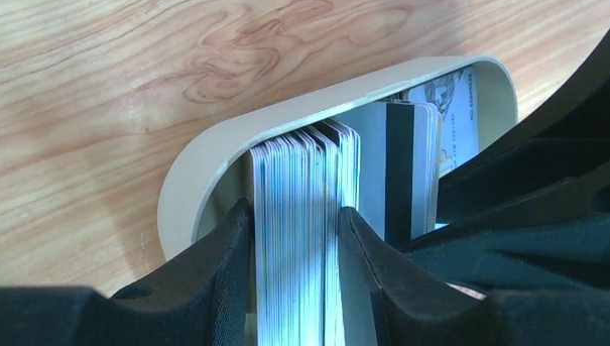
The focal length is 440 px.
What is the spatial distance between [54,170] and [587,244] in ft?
0.57

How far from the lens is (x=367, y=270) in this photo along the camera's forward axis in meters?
0.09

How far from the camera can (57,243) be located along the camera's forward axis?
0.15 meters

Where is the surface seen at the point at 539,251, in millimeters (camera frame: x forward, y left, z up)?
(144, -78, -26)

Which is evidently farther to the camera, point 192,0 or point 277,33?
point 277,33

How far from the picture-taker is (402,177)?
0.17m

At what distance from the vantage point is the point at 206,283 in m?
0.08

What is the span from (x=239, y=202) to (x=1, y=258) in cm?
8.1

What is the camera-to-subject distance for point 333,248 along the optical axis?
0.15 m

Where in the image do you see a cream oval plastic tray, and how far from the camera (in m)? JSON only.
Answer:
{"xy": [194, 184], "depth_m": 0.141}

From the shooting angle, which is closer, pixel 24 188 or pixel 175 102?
pixel 24 188

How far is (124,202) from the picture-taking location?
16.2 cm

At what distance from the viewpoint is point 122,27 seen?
14.8cm

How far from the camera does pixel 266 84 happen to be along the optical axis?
187 mm

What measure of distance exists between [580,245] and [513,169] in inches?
1.41

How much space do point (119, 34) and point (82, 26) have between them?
0.47 inches

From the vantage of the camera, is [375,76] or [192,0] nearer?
[192,0]

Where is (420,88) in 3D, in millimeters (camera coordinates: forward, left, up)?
(194, -52, 38)
